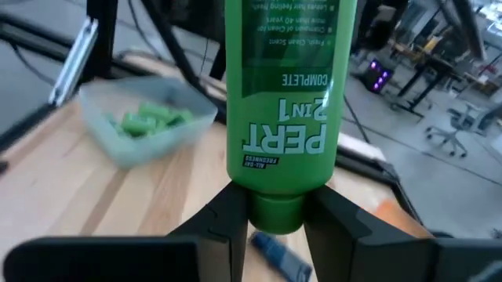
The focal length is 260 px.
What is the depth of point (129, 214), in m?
0.328
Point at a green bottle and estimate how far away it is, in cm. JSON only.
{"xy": [290, 35], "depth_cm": 6.5}
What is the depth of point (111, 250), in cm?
3.6
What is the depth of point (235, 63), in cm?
7.3
